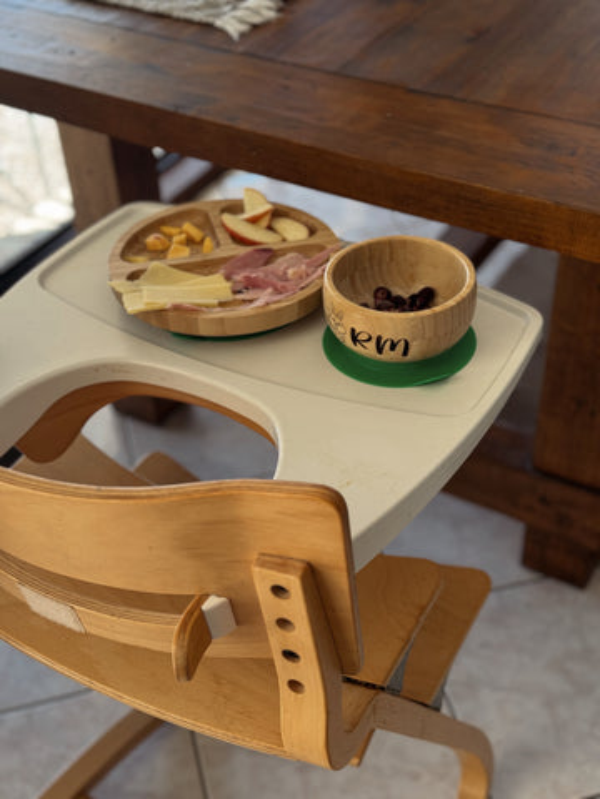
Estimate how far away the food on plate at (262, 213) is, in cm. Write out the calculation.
Edges: (243, 191), (308, 239)
True span ≈ 8.9 cm
Apparent span = √((308 − 243)² + (239 − 191)²) = 81 px
Focal length ≈ 930 px
Depth = focal length × true span / apparent span = 930 × 8.9 / 81 = 102.2 cm
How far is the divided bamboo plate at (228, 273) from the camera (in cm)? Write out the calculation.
Edges: (118, 297), (343, 243)
True span ≈ 24.9 cm
Apparent span = √((343 − 118)² + (297 − 243)²) = 231 px
Depth = focal length × true span / apparent span = 930 × 24.9 / 231 = 100.2 cm
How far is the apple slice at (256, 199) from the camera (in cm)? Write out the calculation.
Edges: (242, 204), (270, 204)
True span ≈ 3.1 cm
Apparent span = 270 − 242 = 28 px
Depth = focal length × true span / apparent span = 930 × 3.1 / 28 = 103.0 cm
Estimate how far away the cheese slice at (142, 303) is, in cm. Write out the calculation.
Edges: (124, 309), (165, 302)
True span ≈ 4.1 cm
Apparent span = √((165 − 124)² + (309 − 302)²) = 42 px
Depth = focal length × true span / apparent span = 930 × 4.1 / 42 = 90.8 cm
